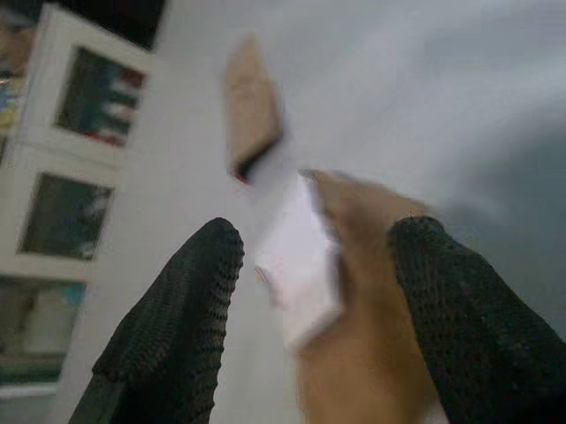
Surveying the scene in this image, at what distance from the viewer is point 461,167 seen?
0.141m

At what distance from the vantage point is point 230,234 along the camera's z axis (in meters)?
0.094

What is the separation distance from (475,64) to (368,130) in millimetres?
56

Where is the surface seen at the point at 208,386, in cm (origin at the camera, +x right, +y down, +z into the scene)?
(-1.6, 3.7, 7.5)

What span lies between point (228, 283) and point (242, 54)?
0.295 m

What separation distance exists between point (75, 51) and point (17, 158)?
30.8 cm

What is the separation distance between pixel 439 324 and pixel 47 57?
1.098m

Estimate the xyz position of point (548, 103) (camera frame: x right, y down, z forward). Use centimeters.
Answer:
(9.0, -3.6, 12.1)

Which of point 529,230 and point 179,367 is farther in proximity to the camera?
point 529,230

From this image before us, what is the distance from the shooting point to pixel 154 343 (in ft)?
0.201

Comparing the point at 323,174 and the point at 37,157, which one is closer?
the point at 323,174

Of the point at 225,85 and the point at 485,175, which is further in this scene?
the point at 225,85

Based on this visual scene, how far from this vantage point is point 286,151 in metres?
0.244

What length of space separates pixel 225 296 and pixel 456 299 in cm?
5.2

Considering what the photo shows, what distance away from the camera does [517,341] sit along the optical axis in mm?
59

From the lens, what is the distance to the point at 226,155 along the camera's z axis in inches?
12.38

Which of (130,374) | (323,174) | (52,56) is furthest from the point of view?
(52,56)

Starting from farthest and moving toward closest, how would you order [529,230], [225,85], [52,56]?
1. [52,56]
2. [225,85]
3. [529,230]

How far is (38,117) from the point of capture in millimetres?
901

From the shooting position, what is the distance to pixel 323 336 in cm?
15.1

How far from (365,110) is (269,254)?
0.095 metres

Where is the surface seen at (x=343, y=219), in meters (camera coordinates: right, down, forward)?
(0.027, 0.004, 0.165)

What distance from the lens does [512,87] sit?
0.433 ft
